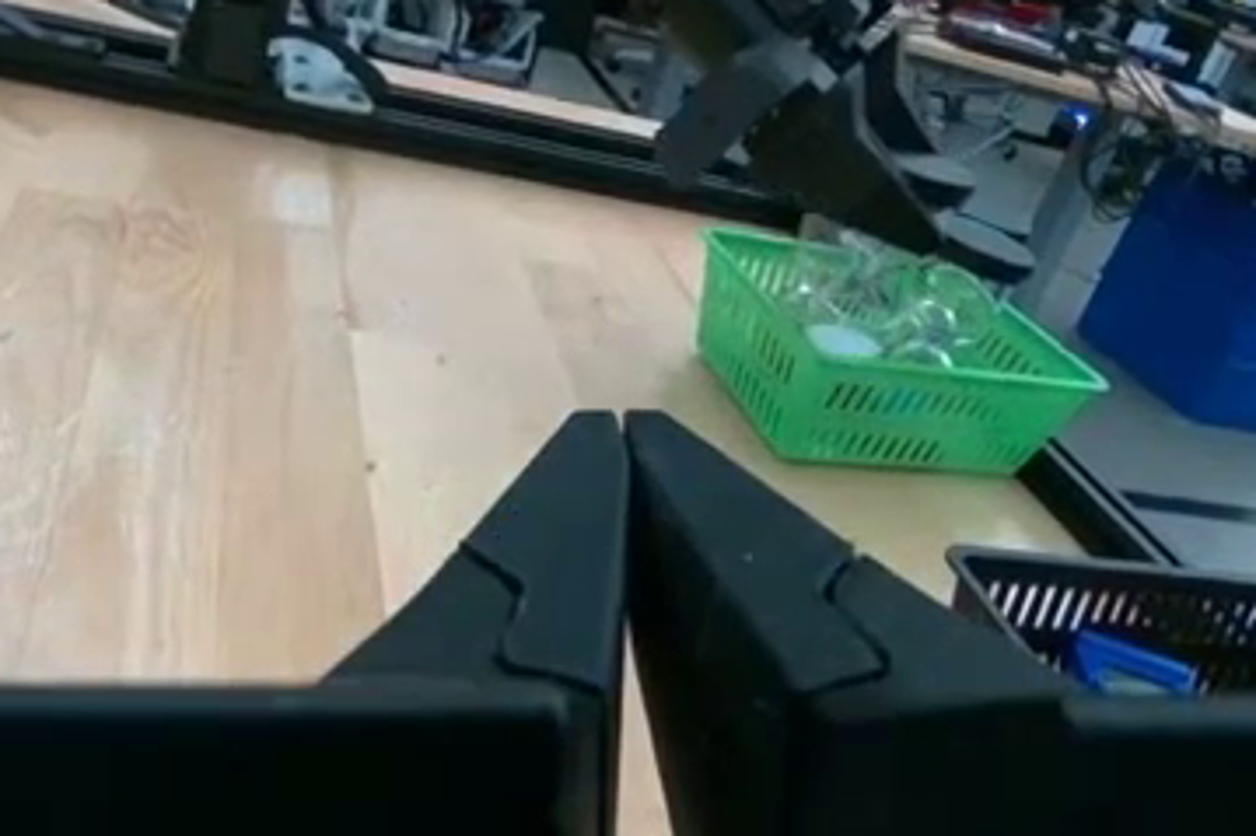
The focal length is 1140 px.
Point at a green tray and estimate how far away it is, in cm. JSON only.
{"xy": [963, 418], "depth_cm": 47.6}
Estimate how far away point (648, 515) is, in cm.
8.6
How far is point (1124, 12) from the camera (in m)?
3.076
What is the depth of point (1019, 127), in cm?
462.4
